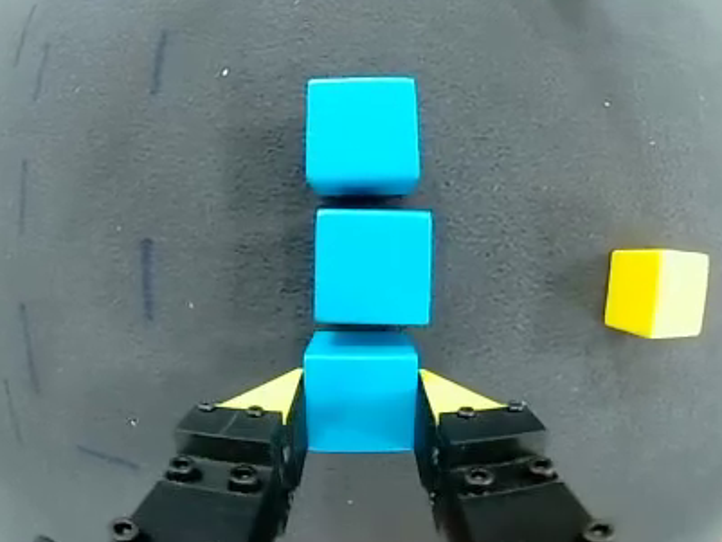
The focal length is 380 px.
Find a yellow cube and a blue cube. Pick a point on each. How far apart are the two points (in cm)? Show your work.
Yellow cube: at (656, 296), depth ≈ 9.4 cm
Blue cube: at (364, 152), depth ≈ 9.8 cm
Difference in the image plane ≈ 10.4 cm
Depth difference = 9.8 − 9.4 = 0.4 cm
Distance = √(difference in the image plane² + depth difference²) = √(10.4² + 0.4²) = 10.4 cm
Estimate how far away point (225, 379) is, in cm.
12.5
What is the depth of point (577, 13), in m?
0.130
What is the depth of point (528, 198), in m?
0.126
